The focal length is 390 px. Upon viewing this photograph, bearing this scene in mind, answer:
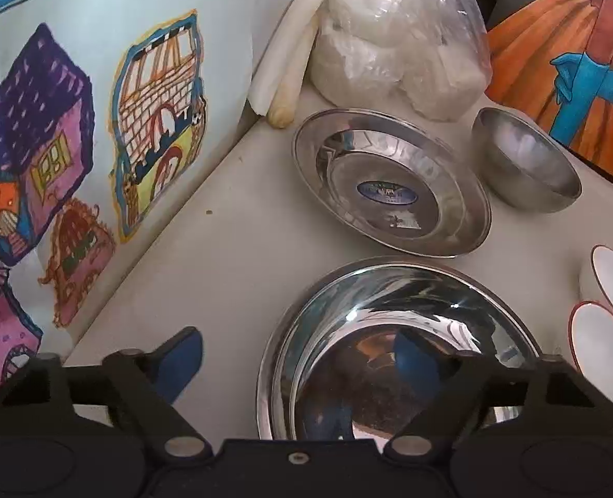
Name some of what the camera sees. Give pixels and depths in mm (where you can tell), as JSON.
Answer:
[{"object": "orange-dress painting", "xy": [605, 40]}, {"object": "small steel bowl", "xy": [525, 159]}, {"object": "large shiny steel plate", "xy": [398, 351]}, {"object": "smaller steel plate", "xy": [390, 180], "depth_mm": 303}, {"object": "drawing-covered wall", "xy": [36, 92], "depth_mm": 87}]

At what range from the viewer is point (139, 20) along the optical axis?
0.389 ft

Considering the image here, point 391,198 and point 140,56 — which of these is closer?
point 140,56

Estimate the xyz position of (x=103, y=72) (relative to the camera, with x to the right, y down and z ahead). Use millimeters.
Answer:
(-73, -63, 116)

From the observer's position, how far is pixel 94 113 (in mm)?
121

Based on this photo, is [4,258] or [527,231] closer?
[4,258]

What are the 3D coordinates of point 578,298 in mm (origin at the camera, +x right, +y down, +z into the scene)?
(241, 45, 280)

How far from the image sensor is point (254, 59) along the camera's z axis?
257mm

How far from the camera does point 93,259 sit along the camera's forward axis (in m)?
0.16

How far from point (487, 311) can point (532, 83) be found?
2.300 feet

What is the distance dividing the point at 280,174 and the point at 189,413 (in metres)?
0.17

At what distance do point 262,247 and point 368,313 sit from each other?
0.07 m

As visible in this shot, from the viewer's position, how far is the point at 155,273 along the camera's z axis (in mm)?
194

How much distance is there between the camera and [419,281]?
20.4 centimetres

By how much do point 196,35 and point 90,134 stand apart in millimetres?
80

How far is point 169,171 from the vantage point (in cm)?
19.8

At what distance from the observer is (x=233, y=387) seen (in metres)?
0.17

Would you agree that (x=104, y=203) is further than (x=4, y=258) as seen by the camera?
Yes
